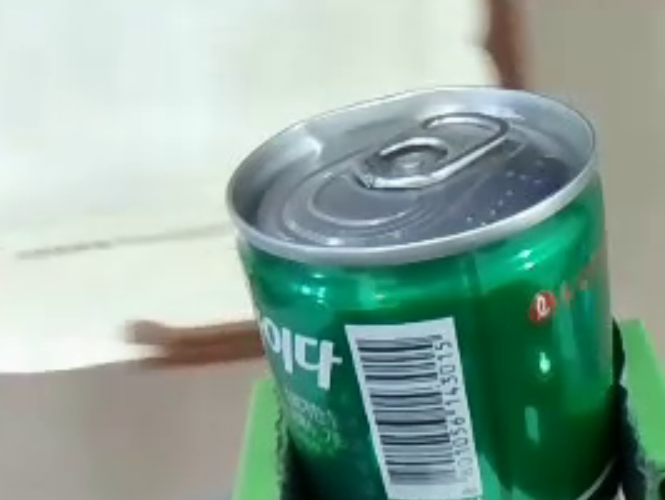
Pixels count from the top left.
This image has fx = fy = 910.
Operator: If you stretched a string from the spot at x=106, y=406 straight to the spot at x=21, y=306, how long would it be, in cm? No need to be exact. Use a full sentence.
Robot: A string stretched from the spot at x=106, y=406 to the spot at x=21, y=306 would measure 19 cm.
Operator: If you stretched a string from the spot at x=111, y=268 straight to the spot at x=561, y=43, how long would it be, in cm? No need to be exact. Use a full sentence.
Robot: A string stretched from the spot at x=111, y=268 to the spot at x=561, y=43 would measure 27 cm.
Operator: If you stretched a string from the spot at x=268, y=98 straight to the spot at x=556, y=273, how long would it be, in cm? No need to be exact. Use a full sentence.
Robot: A string stretched from the spot at x=268, y=98 to the spot at x=556, y=273 would measure 40 cm.
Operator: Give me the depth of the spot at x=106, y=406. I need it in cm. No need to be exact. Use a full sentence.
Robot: Along the camera's viewing axis, the spot at x=106, y=406 is 56 cm out.
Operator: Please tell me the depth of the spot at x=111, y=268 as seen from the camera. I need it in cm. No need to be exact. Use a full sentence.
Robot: In this image, the depth of the spot at x=111, y=268 is roughly 43 cm.
